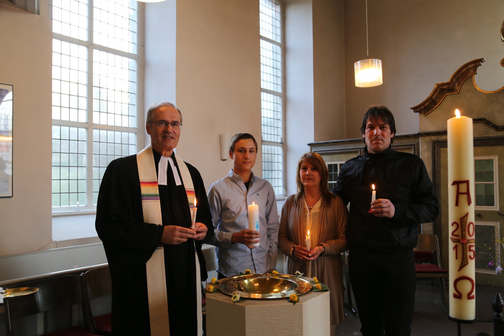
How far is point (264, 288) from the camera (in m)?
1.506
